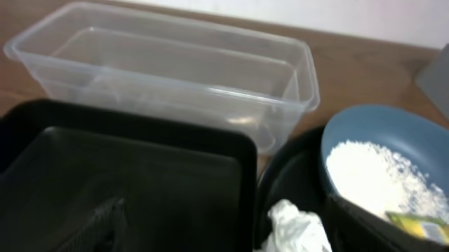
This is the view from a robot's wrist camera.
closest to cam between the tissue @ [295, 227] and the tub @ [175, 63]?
The tissue, I think.
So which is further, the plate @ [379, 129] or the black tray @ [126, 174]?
That would be the plate.
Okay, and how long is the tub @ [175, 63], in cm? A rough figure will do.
Maybe 32 cm.
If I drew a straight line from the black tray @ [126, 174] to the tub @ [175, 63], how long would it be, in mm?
Around 185 mm.
